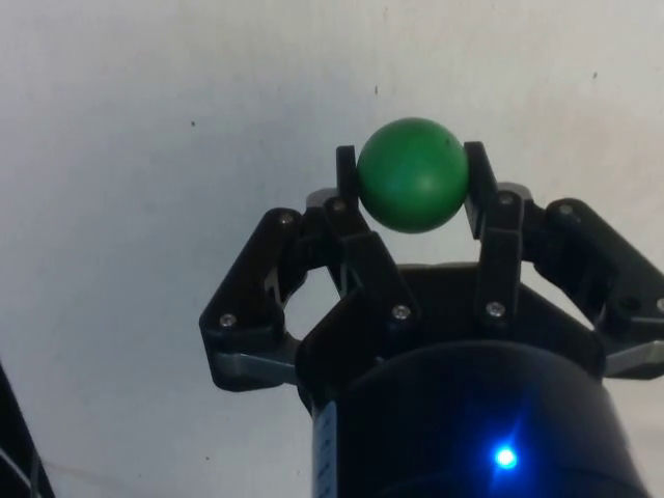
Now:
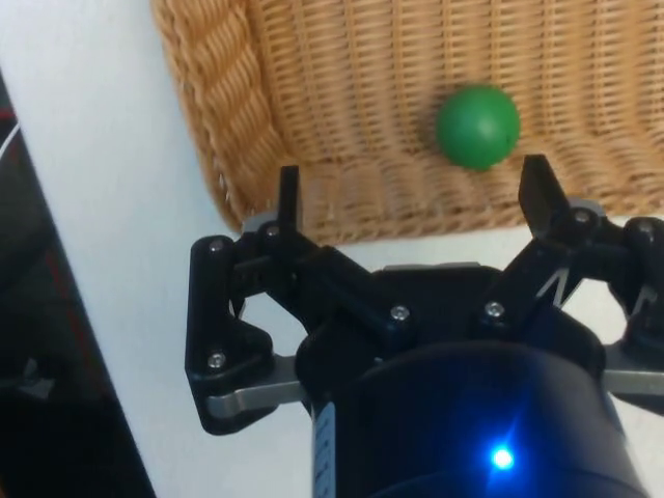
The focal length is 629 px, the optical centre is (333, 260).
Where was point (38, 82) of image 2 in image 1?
out of view
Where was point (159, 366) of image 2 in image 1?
out of view
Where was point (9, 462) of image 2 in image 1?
out of view
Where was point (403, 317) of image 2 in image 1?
moved
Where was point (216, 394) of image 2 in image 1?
moved
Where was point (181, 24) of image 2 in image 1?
out of view
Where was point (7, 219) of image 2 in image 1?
out of view
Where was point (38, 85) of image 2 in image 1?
out of view
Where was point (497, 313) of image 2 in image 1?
moved
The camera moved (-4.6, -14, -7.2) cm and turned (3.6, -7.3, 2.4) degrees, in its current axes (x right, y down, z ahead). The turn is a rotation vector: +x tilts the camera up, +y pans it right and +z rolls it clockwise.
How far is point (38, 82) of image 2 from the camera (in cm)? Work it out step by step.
Same point in image 1: out of view, so can't triangulate
Depth by eye ≈ 38.3 cm
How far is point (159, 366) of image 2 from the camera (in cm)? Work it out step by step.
Same point in image 1: out of view, so can't triangulate
Depth by eye ≈ 49.7 cm
